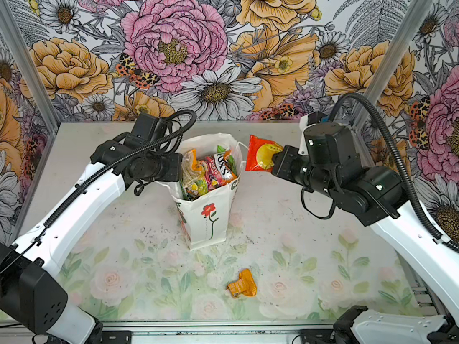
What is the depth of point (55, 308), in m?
0.461
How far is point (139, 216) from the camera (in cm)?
97.9
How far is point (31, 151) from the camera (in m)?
1.105
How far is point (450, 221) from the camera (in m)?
0.841
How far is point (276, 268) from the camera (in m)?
0.880
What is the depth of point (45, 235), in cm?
44.5
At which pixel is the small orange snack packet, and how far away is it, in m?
(245, 286), 0.838 m
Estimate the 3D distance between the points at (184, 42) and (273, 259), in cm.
70.9
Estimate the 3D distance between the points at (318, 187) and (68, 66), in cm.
89.3
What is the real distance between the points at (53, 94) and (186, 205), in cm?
73.6
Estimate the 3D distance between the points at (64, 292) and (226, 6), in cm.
83.2
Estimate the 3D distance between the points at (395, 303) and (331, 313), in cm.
17.4
